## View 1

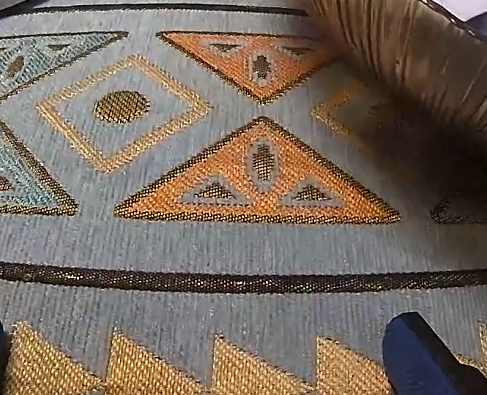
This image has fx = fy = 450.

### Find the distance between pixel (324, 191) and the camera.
About 14.3 cm.

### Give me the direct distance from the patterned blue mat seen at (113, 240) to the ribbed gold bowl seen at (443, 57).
My estimate is 9.9 cm.

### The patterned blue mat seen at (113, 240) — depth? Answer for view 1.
Close to 12.6 cm.

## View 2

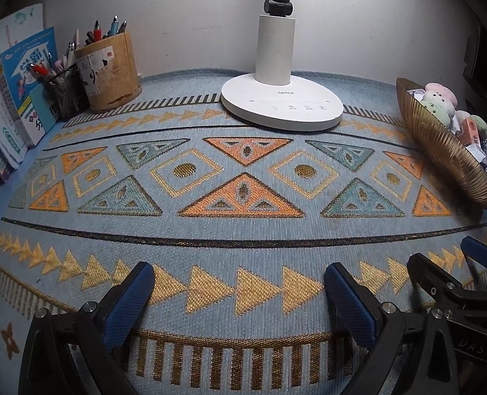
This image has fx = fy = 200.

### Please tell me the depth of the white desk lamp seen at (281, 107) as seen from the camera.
Its depth is about 20.2 cm.

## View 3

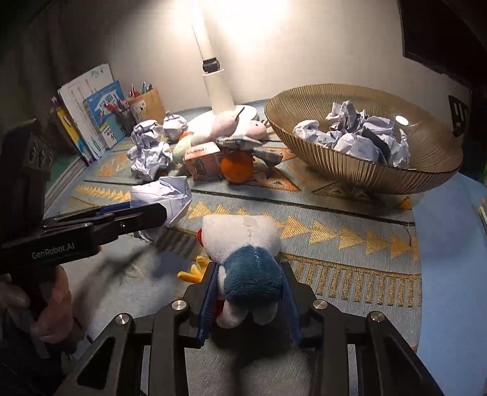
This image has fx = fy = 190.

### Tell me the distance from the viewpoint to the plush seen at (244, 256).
It's roughly 10.7 cm from the lens.

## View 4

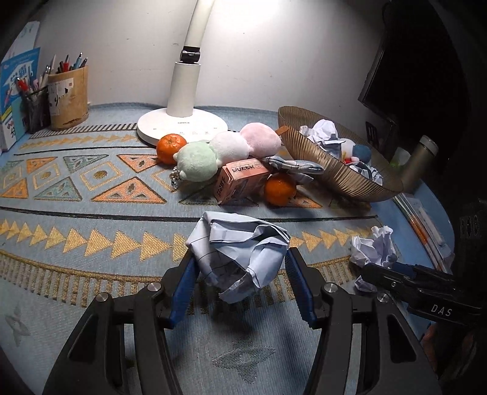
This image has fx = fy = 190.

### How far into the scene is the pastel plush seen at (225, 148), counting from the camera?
That's 18.5 cm.

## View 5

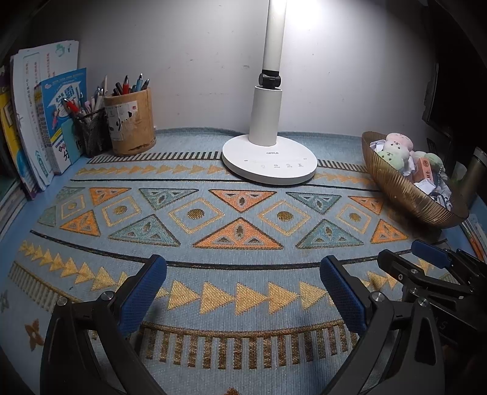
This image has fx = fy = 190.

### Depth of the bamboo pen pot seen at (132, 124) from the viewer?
Somewhere near 26.9 cm.

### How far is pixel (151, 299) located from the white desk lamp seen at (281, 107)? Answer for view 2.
Around 21.0 cm.

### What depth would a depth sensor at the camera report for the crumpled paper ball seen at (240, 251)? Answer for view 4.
9.5 cm, roughly.

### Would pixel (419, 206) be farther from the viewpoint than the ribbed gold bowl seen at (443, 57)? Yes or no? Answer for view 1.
yes

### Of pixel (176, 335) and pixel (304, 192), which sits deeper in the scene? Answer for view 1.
Probably pixel (304, 192).

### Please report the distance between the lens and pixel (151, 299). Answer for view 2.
Somewhere near 9.9 cm.

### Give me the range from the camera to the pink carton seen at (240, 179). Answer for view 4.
Maybe 17.6 cm.

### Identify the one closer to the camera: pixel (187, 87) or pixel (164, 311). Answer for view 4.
Pixel (164, 311) is in front.

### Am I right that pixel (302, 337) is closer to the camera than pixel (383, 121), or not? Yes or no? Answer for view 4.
yes

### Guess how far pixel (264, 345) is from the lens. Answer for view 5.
Pixel (264, 345) sits about 10.6 cm away.

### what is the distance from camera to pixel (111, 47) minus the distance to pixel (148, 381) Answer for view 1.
by 6.6 cm

